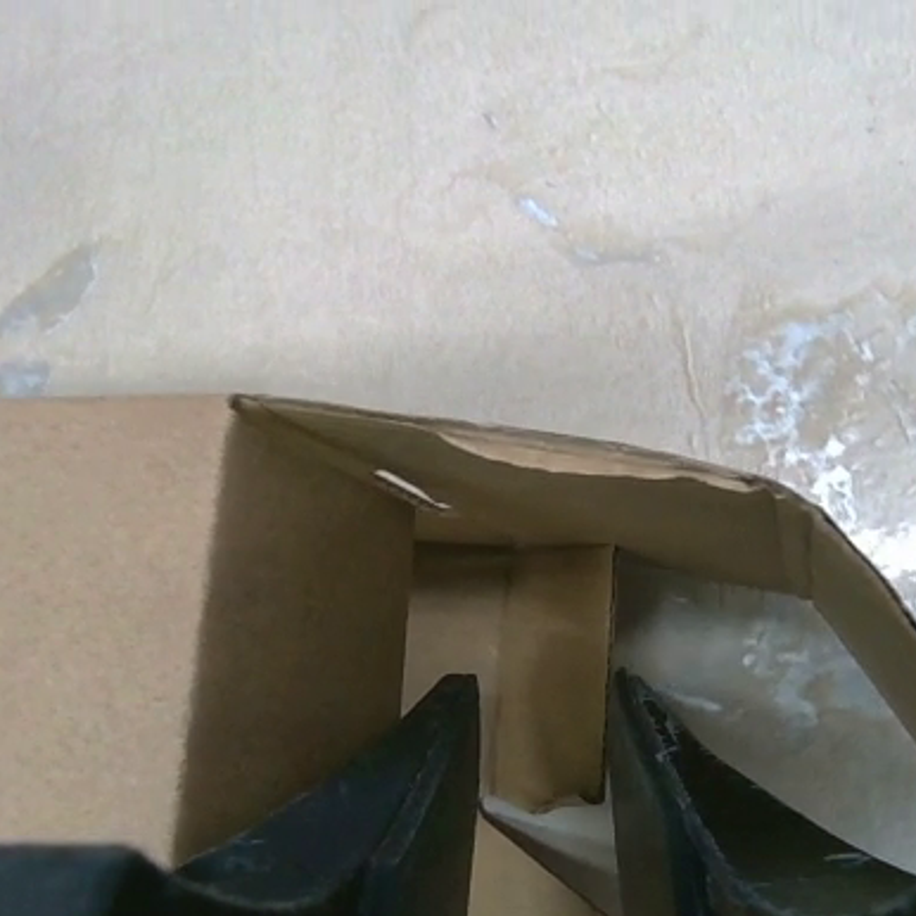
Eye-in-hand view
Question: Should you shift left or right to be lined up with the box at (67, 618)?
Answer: Left

